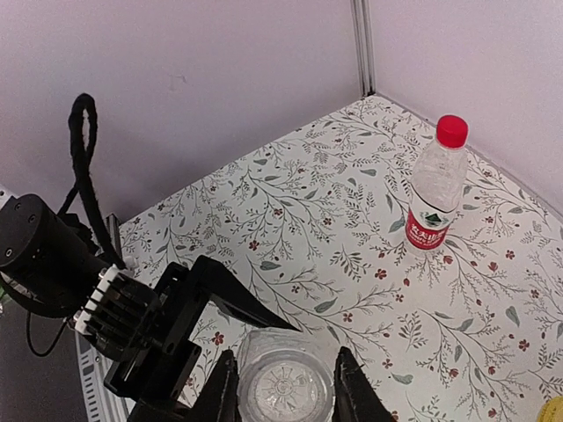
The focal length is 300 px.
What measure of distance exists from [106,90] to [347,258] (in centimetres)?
52.7

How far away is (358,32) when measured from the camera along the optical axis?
637mm

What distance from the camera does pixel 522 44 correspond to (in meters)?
0.315

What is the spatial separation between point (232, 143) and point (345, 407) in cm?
66.8

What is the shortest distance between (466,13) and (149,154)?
0.687 m

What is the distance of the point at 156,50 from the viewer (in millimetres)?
476

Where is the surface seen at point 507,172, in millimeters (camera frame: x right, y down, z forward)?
(428, -70, 460)

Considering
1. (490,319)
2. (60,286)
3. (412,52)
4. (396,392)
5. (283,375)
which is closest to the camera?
(283,375)

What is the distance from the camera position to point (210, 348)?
1.268 ft

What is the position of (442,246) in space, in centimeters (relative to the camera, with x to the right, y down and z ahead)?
(24.2, 5.6, 40.7)

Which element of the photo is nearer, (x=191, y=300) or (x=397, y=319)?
(x=191, y=300)

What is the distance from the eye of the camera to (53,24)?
13.52 inches

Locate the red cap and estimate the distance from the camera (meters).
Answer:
[451,130], 0.245 meters

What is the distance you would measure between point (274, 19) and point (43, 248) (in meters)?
0.597

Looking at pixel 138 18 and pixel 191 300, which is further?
pixel 138 18

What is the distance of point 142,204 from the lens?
66.6 cm

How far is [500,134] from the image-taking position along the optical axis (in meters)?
0.452

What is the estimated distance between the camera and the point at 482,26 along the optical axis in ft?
1.192
